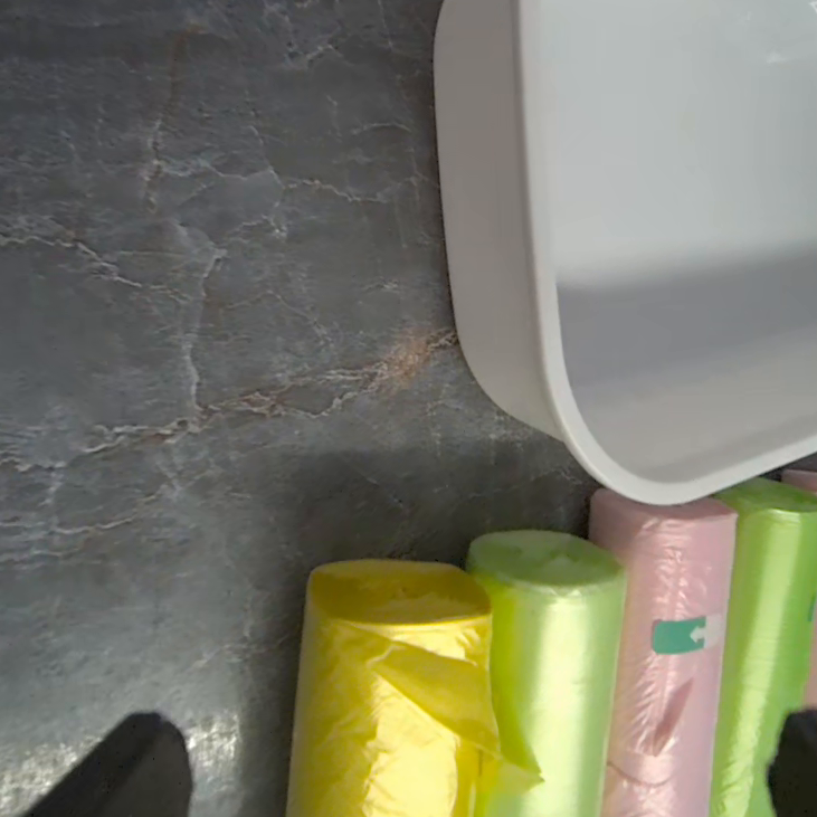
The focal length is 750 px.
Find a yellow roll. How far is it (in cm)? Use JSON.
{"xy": [395, 714], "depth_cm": 18.5}
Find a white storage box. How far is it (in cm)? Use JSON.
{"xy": [738, 30], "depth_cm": 29.3}
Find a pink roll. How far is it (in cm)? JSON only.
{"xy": [671, 547], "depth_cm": 24.0}
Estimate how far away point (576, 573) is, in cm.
22.3
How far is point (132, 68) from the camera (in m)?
0.183
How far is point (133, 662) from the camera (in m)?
0.194
